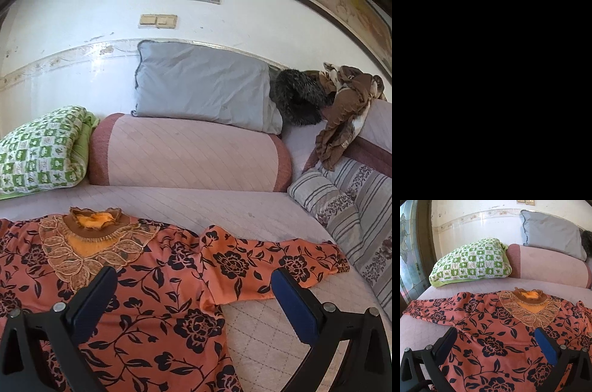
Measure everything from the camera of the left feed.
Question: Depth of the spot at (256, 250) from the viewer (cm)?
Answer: Roughly 37.3 cm

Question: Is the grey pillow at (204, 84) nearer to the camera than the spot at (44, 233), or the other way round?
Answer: The spot at (44, 233)

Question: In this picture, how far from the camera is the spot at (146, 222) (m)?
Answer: Roughly 0.396 m

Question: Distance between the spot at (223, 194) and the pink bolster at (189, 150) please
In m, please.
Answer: Roughly 0.187 m

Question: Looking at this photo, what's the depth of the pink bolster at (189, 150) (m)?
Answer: Roughly 0.620 m

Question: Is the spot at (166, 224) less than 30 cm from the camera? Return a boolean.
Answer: False

